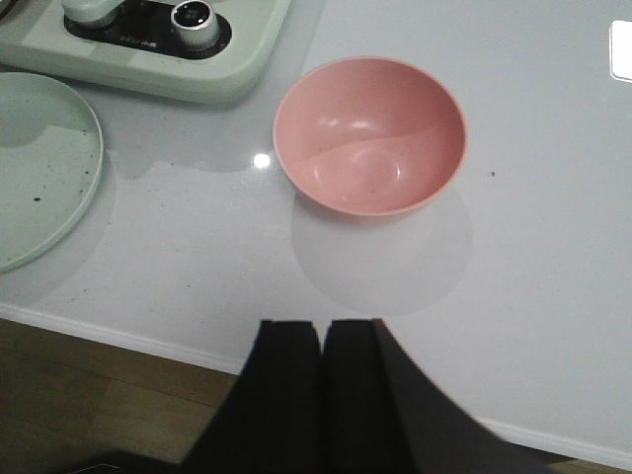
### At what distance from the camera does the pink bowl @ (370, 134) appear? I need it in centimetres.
Roughly 39.0 cm

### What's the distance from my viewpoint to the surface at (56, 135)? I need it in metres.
Roughly 0.404 m

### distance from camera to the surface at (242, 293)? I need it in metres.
Roughly 0.350 m

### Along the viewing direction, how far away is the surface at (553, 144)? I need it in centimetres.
Roughly 40.3 cm

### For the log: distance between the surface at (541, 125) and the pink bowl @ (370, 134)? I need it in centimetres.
Roughly 14.7 cm

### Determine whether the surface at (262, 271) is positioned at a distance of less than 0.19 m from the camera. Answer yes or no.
No

